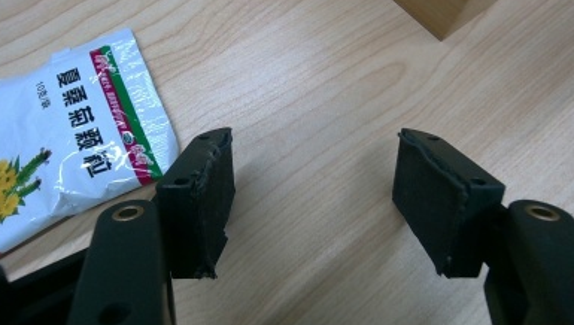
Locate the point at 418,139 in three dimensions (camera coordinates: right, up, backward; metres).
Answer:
(0.035, 0.006, -0.084)

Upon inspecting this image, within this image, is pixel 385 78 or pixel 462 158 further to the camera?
pixel 385 78

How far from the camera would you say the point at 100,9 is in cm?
13.3

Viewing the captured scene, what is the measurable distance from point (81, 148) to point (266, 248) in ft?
0.211

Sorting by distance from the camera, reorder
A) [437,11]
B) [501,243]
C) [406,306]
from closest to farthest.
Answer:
[501,243]
[406,306]
[437,11]

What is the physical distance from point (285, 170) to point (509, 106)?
0.087m

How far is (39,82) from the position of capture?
0.111 meters

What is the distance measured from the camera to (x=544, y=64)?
12.4cm

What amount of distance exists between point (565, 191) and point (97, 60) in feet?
0.556

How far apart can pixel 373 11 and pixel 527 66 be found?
0.210 feet

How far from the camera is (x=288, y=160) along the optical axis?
11.1cm

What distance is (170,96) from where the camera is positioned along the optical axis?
0.119m

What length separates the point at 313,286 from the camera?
0.324 feet

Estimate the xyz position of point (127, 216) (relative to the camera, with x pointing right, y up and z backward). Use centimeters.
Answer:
(-3.1, -1.1, -6.4)

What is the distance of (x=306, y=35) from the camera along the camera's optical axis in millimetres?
127

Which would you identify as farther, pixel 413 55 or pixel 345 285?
pixel 413 55

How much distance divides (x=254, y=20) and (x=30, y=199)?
0.098 m

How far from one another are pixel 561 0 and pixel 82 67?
0.192 metres

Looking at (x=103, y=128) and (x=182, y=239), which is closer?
(x=182, y=239)

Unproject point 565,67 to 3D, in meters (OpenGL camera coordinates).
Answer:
(0.110, 0.037, -0.124)

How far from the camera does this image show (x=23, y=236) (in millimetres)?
94

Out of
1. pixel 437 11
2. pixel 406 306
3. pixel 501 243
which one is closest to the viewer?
pixel 501 243

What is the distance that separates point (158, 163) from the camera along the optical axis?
10.3 cm
